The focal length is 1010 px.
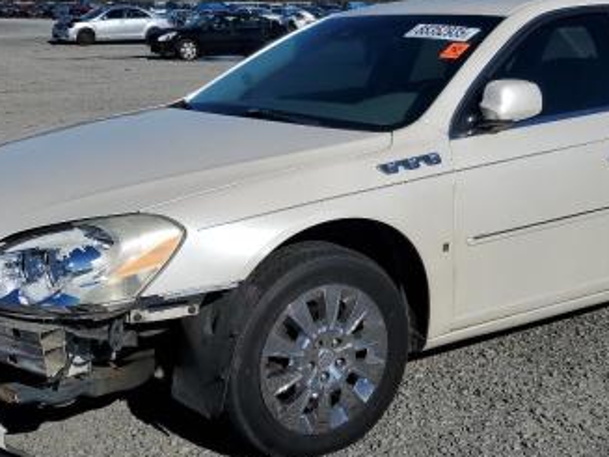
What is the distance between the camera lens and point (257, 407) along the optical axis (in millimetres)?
3392

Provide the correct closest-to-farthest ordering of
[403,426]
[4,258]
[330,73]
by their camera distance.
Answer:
[4,258], [403,426], [330,73]

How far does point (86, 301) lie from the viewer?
3.18 metres

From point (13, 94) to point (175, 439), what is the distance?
1471 cm

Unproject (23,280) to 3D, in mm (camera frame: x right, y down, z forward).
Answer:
(-890, 165, 3252)

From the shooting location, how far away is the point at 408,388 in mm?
4219

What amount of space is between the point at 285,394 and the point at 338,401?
223 millimetres

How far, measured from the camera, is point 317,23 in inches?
208

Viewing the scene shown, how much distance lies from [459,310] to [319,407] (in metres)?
0.75

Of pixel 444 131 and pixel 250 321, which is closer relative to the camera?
pixel 250 321

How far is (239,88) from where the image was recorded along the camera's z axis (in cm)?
489

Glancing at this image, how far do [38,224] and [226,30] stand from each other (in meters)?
27.5

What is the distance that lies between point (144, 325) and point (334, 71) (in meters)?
1.84

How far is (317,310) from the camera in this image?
352 centimetres

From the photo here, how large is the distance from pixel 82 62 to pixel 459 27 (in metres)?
24.0

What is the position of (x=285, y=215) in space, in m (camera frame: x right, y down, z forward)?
(-0.06, -0.04, 3.45)

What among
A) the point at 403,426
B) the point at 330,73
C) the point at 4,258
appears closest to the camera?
the point at 4,258

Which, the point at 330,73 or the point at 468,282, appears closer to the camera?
the point at 468,282

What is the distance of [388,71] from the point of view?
14.4ft

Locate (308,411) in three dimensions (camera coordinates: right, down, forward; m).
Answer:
(0.01, 0.64, 3.56)

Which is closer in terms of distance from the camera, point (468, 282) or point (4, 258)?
point (4, 258)

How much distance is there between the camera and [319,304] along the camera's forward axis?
3.52 metres

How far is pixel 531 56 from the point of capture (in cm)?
433
